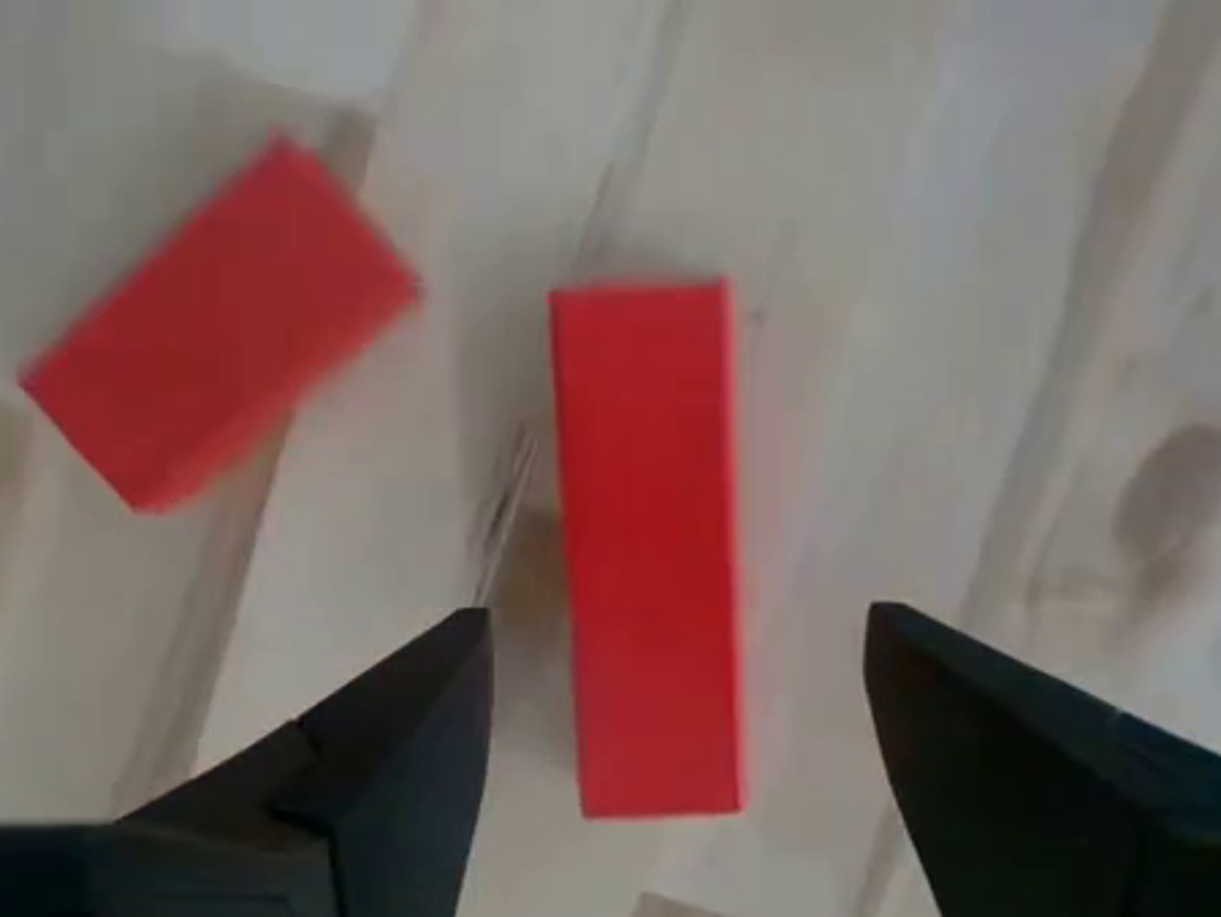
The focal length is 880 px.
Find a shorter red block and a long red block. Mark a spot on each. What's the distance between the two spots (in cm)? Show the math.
Shorter red block: pixel (215, 321), depth ~ 14.7 cm
Long red block: pixel (647, 543), depth ~ 14.2 cm
Gap in the image plane ~ 8.1 cm
Depth gap = 14.7 - 14.2 = 0.5 cm
Straight-line distance = sqrt(gap in the image plane**2 + depth gap**2) = sqrt(8.1**2 + 0.5**2) = 8.1 cm
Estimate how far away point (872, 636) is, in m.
0.103
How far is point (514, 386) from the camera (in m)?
0.161
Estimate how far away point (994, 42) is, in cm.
15.3
